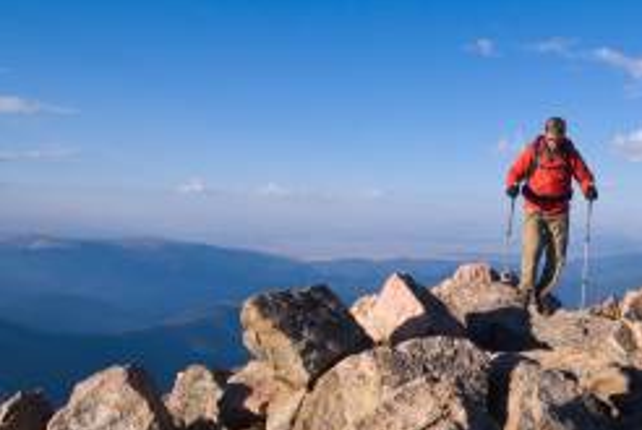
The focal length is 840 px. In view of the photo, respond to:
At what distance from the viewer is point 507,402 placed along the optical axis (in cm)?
1186

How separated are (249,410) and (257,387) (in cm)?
61

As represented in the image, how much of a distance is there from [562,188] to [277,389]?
11.4m

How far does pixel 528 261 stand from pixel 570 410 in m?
12.7

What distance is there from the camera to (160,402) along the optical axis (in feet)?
53.2

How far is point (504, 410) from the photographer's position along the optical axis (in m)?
11.9

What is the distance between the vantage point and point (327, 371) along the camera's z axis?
1488 cm

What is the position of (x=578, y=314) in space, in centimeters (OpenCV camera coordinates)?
(639, 248, 2016)

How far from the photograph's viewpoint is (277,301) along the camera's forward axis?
605 inches

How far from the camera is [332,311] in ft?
51.9

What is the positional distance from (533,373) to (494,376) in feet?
3.27

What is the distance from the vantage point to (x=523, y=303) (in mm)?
22466

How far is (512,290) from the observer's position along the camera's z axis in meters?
23.2

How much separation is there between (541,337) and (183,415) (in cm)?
797

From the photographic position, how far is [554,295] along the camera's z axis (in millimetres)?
24154

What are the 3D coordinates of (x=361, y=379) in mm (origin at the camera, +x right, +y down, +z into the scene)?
(669, 2647, 13480)

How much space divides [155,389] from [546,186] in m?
12.4

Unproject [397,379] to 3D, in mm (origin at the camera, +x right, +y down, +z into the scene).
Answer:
(1196, 2551, 12889)
